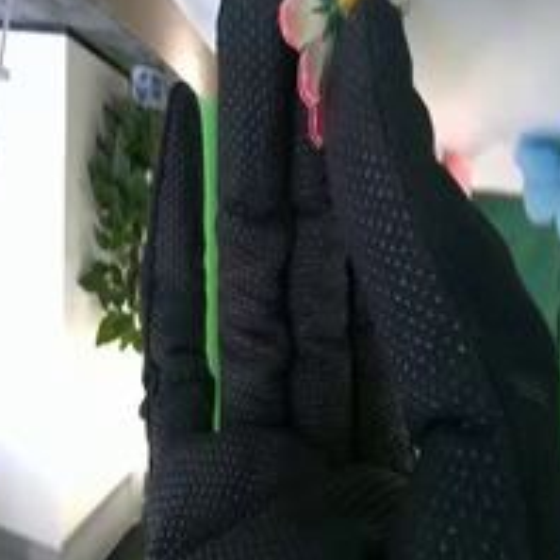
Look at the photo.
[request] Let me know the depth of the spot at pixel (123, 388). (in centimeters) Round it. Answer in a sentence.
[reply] The distance between the lens and the spot at pixel (123, 388) is 323 cm.
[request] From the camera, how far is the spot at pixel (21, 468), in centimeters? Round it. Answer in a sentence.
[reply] Looking through the camera, the spot at pixel (21, 468) is about 264 cm away.
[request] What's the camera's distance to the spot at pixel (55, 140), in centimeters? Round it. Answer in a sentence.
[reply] Seen from the camera, the spot at pixel (55, 140) lies at a depth of 248 cm.
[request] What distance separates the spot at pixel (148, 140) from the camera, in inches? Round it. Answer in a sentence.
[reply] The spot at pixel (148, 140) appears at a camera distance of 111 in.
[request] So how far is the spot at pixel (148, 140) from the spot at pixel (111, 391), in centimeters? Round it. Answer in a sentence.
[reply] The distance of the spot at pixel (148, 140) from the spot at pixel (111, 391) is about 142 cm.
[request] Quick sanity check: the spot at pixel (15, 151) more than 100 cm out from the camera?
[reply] yes
